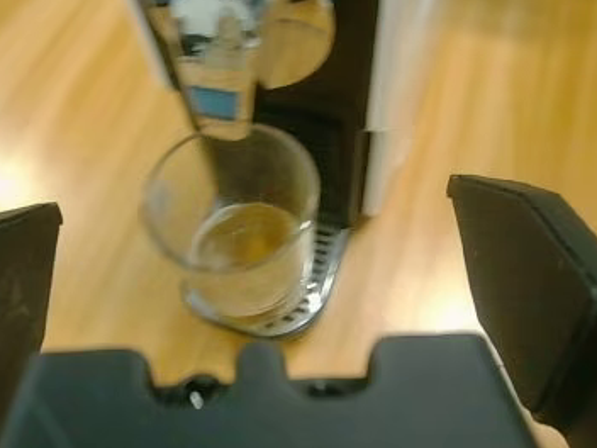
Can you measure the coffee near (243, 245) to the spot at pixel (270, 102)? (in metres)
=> 0.094m
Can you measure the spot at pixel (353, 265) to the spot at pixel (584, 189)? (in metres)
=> 0.146m
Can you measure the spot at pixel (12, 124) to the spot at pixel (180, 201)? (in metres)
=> 0.222m
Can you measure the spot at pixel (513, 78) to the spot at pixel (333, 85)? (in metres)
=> 0.220m
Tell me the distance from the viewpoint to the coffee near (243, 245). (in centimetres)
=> 28.0cm
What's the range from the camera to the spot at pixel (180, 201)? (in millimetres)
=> 240mm
